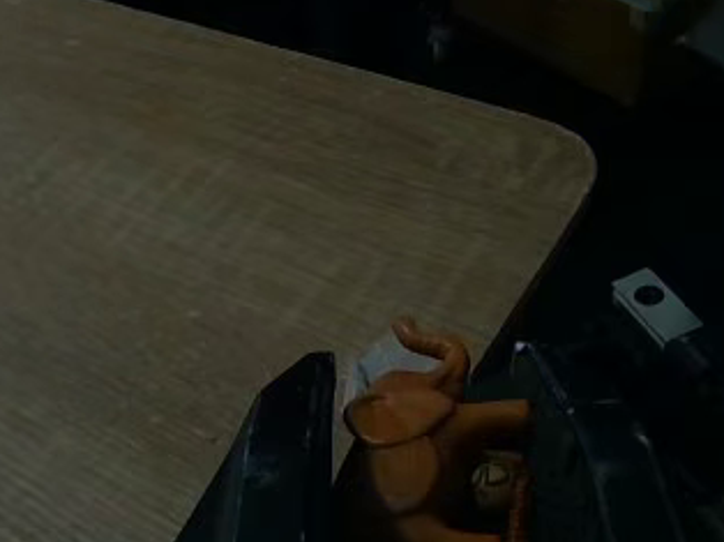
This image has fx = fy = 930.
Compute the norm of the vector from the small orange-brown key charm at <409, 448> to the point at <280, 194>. About 244 millimeters.
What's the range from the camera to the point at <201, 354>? About 286 millimeters.
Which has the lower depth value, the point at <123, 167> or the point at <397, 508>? The point at <397, 508>.
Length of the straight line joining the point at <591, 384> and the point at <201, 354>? About 202 millimeters.
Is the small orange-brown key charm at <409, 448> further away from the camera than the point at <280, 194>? No.
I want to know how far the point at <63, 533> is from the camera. About 246 millimeters.
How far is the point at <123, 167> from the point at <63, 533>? About 156 millimeters.
